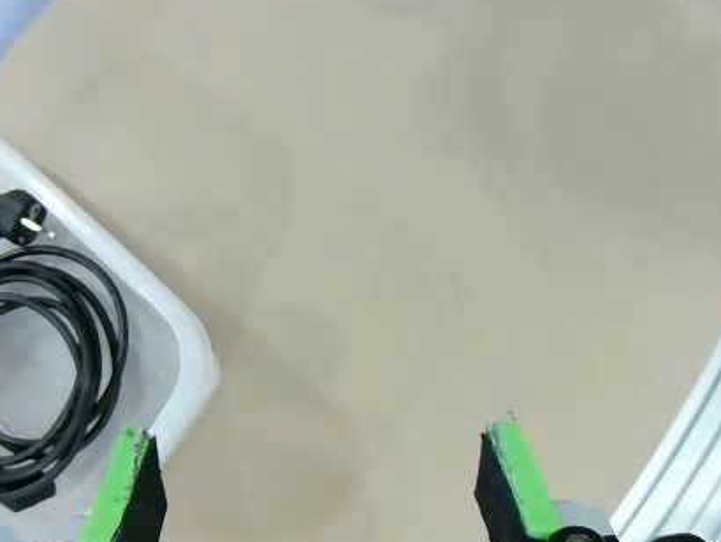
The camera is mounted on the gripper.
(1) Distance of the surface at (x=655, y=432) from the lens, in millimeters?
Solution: The depth is 386 mm.
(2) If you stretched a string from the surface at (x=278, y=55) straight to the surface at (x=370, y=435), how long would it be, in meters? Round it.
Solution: Somewhere around 0.28 m.
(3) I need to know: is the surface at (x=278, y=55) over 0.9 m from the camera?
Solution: no
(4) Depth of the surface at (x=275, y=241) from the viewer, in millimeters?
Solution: Approximately 426 mm.
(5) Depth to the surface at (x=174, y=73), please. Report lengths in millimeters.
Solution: Somewhere near 459 mm.
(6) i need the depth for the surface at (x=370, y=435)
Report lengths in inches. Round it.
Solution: Approximately 16 in.
